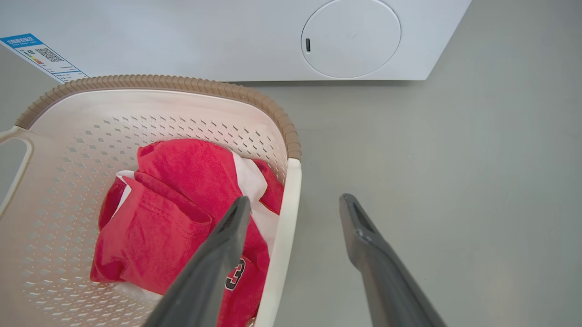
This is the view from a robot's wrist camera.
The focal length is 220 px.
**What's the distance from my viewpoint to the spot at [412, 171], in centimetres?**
28.5 centimetres or so.

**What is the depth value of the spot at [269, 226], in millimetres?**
About 231 millimetres.

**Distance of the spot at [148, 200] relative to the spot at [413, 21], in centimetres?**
Straight line: 30.4 centimetres.

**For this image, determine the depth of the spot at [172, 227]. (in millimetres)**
Somewhere near 207 millimetres.

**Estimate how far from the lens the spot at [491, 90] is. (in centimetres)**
Approximately 28.5 centimetres.

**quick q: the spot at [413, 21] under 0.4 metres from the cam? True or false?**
True.

